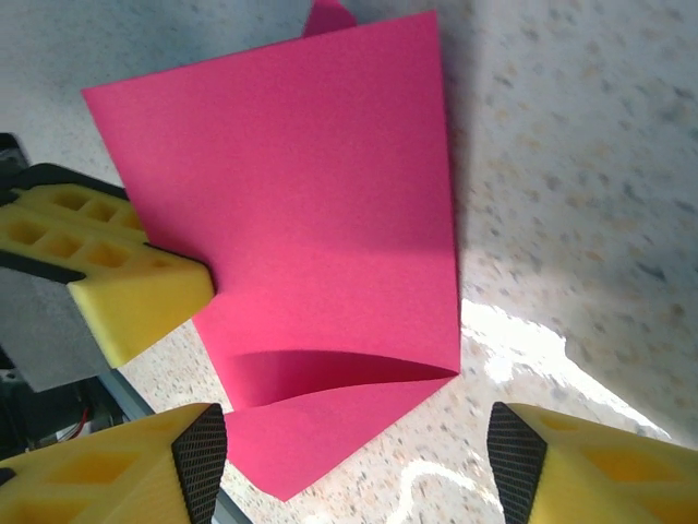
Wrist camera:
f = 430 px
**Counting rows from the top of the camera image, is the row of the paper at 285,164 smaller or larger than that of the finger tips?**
smaller

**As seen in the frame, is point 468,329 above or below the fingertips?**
above

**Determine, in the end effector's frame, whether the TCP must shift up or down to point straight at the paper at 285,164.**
up

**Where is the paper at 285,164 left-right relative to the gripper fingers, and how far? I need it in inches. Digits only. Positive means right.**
-0.8

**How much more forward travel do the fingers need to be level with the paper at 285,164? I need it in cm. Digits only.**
4.9

